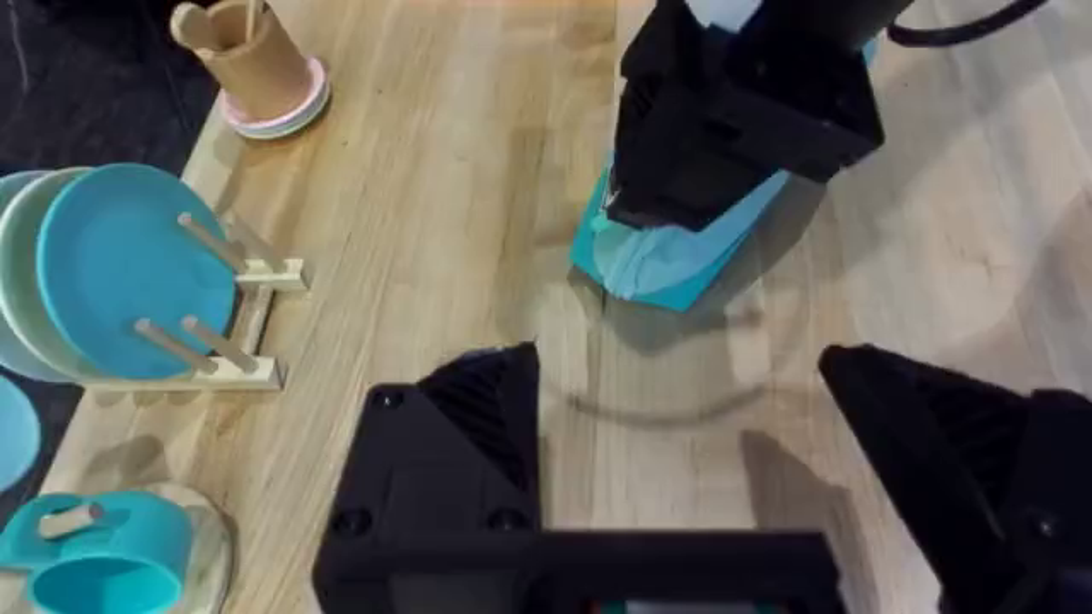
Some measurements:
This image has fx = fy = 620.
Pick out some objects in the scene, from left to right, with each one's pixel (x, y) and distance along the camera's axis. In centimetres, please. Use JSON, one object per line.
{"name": "blue plate", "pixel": [113, 253], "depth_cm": 31.4}
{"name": "teal mug", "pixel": [133, 558], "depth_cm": 24.5}
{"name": "wooden spoon", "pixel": [191, 28], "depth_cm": 36.7}
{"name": "round wooden coaster", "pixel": [209, 575], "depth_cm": 30.8}
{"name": "pink plate", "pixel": [234, 115], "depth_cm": 44.9}
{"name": "wooden dish rack", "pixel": [260, 270], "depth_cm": 38.4}
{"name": "wooden utensil cup", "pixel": [265, 75], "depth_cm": 42.2}

